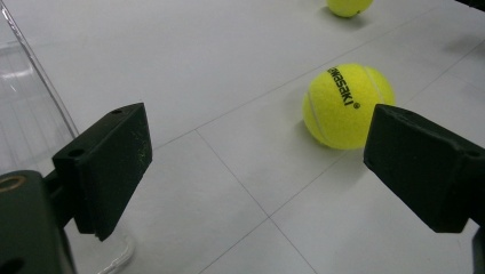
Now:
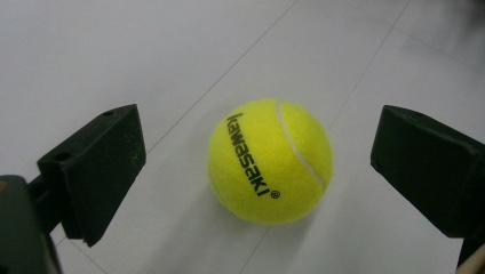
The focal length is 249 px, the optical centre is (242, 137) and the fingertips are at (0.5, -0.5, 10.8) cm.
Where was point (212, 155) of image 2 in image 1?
[314, 86]
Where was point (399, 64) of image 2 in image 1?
[450, 95]
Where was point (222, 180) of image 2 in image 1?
[320, 98]
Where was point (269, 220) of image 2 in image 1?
[346, 132]
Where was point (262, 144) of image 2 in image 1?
[353, 75]
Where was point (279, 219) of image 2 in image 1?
[354, 131]
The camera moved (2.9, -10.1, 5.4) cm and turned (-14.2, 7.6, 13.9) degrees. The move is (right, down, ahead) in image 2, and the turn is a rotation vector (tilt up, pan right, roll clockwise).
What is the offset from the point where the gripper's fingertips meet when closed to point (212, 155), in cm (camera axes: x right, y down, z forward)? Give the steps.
In image 1: (314, 86)
Lens distortion: small
With the camera's turn undone = (314, 86) rotated by (14.2, -7.6, -13.9) degrees = (262, 6)
Parallax in y = 6 - 155 = -149 px
Pixels from centre = 6 - 137 = -131 px
Depth = (focal length * move down - pixels from centre * move ahead) / parallax = (249 * (-10.1) - (-131) * 5.4) / (-149) = (-2514.9 - (-707.4)) / (-149) = -1807.5 / (-149) = 12.1 cm
Right of the camera = (x - centre x) * depth / focal length = (212 - 242) * 12.1 / 249 = -1.5 cm
Down from the camera = (y - centre y) * depth / focal length = (155 - 137) * 12.1 / 249 = 0.9 cm
Offset = (right, down, depth) - fingertips = (-1.5, 0.9, 12.1) - (0.5, -0.5, 10.8) = (-2.0, 1.4, 1.3) cm
Would the fingertips close on that exact spot? maybe
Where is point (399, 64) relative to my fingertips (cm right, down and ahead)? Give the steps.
In image 1: (450, 95)
Lens distortion: small
With the camera's turn undone = (450, 95) rotated by (14.2, -7.6, -13.9) degrees = (393, -11)
Parallax in y = -11 - 64 = -75 px
Pixels from centre = -11 - 137 = -148 px
Depth = (focal length * move down - pixels from centre * move ahead) / parallax = (249 * (-10.1) - (-148) * 5.4) / (-75) = (-2514.9 - (-799.2)) / (-75) = -1715.7 / (-75) = 22.9 cm
Right of the camera ≈ 14.7 cm
Down from the camera ≈ -6.7 cm
Offset = (right, down, depth) - fingertips = (14.7, -6.7, 22.9) - (0.5, -0.5, 10.8) = (14.2, -6.2, 12.1) cm
Would the fingertips close on that exact spot? no
